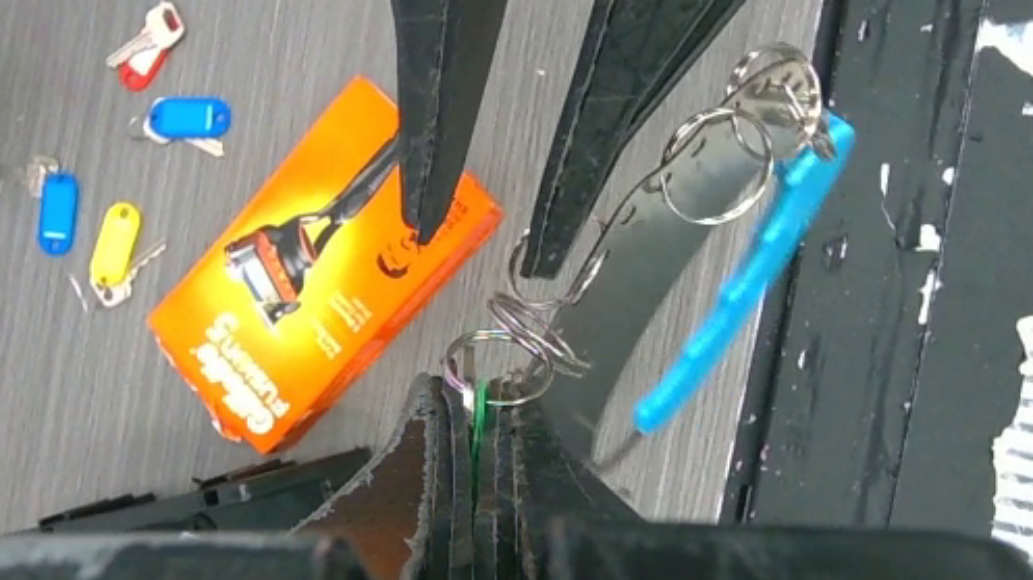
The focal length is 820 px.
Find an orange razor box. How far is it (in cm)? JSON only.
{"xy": [314, 279], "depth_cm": 41.2}
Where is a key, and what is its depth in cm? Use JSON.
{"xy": [161, 32], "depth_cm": 45.7}
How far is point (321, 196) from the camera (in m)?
0.415
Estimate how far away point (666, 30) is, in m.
0.109
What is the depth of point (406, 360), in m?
0.424
